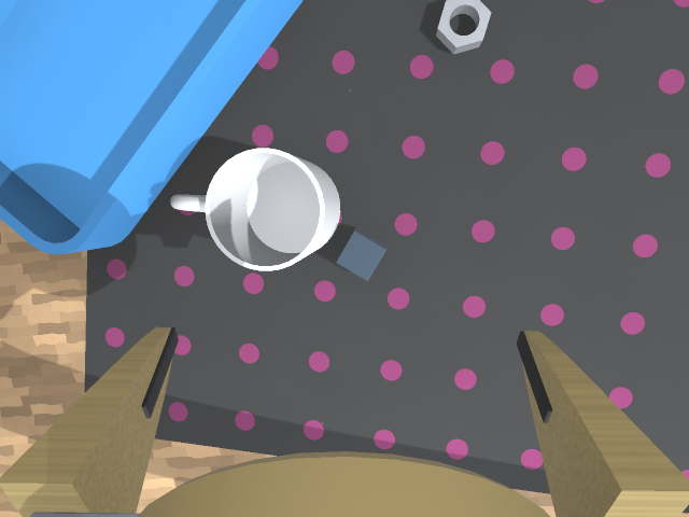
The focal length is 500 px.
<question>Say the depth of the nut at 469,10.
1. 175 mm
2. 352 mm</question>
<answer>2</answer>
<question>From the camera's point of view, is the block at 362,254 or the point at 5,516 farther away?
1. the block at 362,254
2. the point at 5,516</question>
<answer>2</answer>
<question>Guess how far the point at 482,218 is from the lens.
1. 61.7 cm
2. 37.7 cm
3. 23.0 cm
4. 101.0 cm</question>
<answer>2</answer>
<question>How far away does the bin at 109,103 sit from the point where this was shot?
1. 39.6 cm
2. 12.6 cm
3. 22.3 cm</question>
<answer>1</answer>
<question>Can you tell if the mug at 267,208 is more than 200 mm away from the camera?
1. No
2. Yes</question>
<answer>2</answer>
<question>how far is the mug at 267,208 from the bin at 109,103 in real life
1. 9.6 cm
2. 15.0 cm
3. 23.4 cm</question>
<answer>2</answer>
